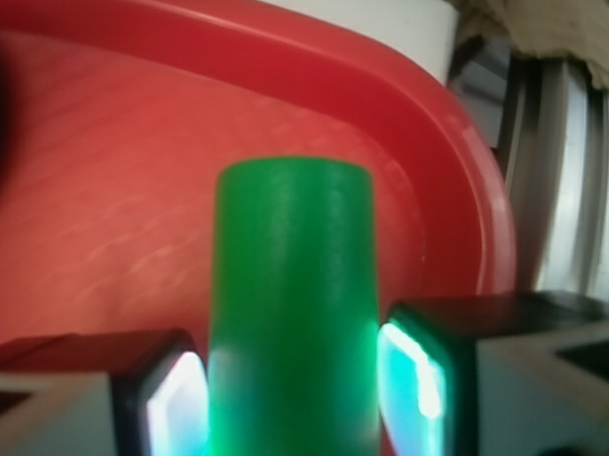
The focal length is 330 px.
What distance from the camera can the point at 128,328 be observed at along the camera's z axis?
0.082 metres

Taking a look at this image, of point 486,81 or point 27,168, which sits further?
point 486,81

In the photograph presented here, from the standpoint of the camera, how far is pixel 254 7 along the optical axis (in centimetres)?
8.1

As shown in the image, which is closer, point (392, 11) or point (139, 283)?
point (139, 283)

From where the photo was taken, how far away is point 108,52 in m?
0.089

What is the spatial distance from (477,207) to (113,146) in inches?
3.92

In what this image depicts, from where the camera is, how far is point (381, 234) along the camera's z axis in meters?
0.097

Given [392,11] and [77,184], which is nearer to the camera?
[77,184]

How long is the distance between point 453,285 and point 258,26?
0.086 m

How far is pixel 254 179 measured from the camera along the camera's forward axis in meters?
0.071

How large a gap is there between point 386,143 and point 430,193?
0.019m

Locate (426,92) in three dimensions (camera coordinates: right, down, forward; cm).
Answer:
(3.2, -3.6, 8.6)

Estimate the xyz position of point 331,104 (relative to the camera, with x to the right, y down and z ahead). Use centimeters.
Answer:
(0.8, -3.6, 9.4)

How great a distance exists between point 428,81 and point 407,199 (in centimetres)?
3.3

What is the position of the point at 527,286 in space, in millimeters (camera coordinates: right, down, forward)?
(61, 16, 87)

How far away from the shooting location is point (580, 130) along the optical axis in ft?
0.302

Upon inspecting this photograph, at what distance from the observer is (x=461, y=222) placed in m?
0.090

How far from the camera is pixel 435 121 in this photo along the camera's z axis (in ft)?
0.284

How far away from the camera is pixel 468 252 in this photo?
0.088m

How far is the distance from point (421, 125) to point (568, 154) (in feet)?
0.146

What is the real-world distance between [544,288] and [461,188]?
3.5 centimetres
